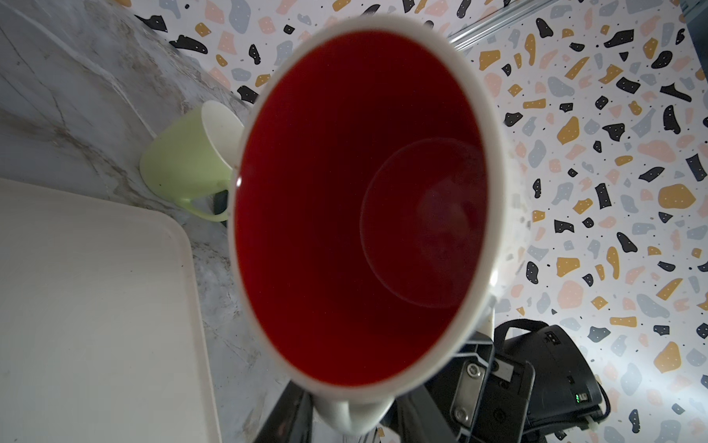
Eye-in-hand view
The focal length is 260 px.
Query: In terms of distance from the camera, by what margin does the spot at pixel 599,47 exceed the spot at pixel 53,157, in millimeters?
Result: 384
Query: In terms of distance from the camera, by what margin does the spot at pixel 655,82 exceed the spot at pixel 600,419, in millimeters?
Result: 398
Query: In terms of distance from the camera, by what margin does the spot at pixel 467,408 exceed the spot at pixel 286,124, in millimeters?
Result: 50
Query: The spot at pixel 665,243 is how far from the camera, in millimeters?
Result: 564
